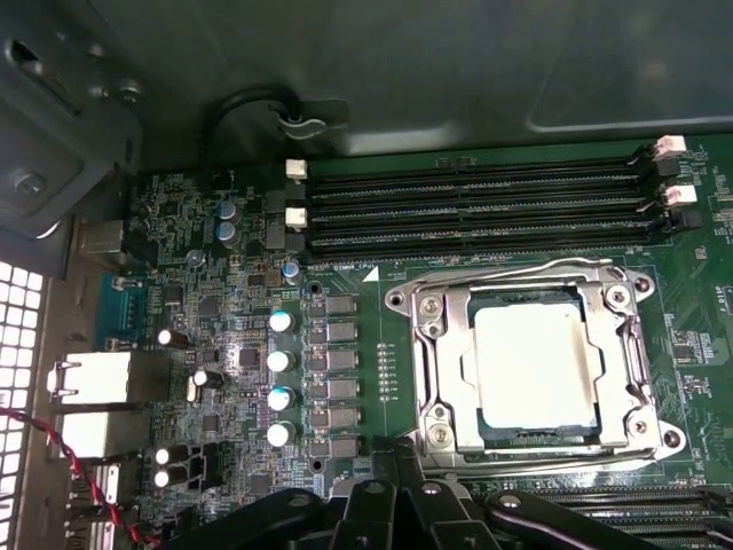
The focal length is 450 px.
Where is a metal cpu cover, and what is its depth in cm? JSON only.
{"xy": [530, 352], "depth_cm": 16.2}
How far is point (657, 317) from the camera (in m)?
0.170
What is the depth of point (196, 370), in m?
0.176
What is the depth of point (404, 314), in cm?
17.5
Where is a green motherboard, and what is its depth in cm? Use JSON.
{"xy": [220, 300], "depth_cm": 18.3}
